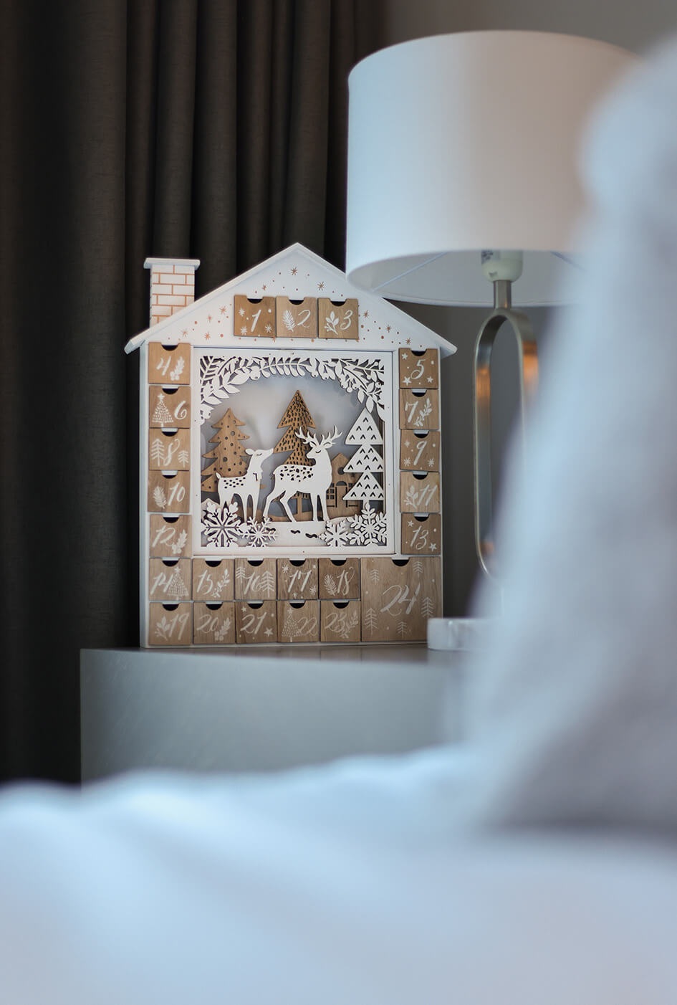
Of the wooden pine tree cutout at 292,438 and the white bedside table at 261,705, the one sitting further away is the wooden pine tree cutout.
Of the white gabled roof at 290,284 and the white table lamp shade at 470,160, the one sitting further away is the white gabled roof.
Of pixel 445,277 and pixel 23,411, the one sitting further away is pixel 23,411.
